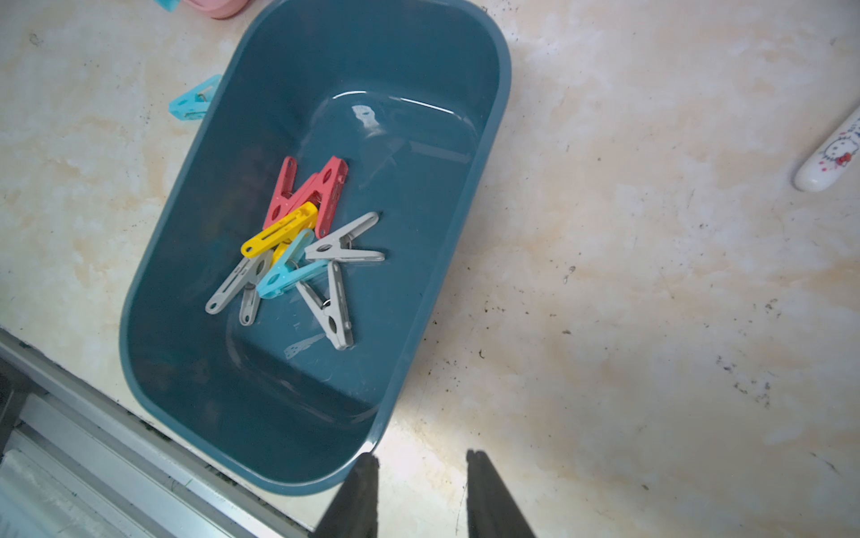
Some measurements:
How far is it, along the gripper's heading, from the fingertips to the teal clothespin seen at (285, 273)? 12.8 centimeters
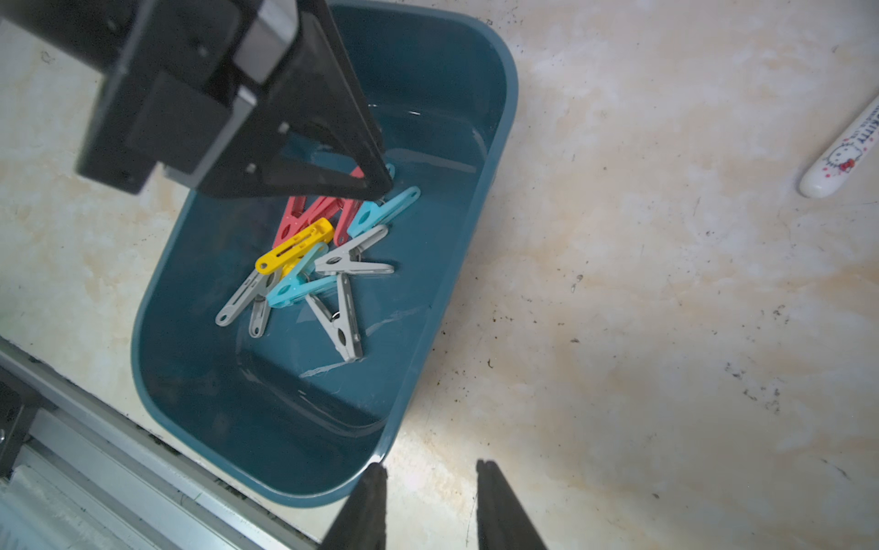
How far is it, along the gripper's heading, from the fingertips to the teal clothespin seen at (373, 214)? 15.1 centimeters
